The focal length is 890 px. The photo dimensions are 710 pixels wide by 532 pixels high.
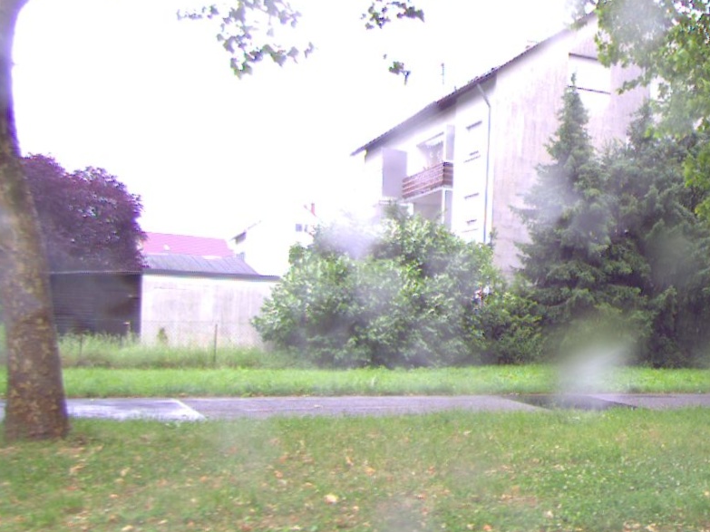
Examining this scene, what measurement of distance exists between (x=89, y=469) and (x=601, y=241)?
23.4 meters

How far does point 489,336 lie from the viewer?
28.2 meters

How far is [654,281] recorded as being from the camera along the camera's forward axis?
98.2 ft

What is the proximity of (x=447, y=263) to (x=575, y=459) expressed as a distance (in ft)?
59.9

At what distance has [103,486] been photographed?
22.8 ft

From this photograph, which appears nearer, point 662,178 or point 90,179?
point 662,178

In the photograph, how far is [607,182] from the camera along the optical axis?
2995 centimetres

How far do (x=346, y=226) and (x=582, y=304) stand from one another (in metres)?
8.50

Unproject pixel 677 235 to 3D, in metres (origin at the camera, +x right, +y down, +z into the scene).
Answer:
(10.83, -1.07, 28.86)

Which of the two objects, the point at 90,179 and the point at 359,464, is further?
the point at 90,179

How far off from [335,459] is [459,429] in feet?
7.78

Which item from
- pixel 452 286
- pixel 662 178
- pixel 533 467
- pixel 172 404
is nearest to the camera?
pixel 533 467

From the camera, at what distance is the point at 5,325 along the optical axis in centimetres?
853

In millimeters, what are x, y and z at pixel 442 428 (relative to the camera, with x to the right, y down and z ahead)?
(975, 1741, 9913)

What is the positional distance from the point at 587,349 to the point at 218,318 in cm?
1159

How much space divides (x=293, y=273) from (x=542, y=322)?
28.6ft

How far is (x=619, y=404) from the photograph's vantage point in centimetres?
1203

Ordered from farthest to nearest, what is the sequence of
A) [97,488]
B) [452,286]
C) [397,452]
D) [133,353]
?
1. [452,286]
2. [133,353]
3. [397,452]
4. [97,488]

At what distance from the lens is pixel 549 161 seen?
98.1 ft

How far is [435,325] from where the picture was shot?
25561 mm

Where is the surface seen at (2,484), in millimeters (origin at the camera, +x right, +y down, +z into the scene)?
(-2416, 1495, 6839)

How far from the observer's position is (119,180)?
184 ft
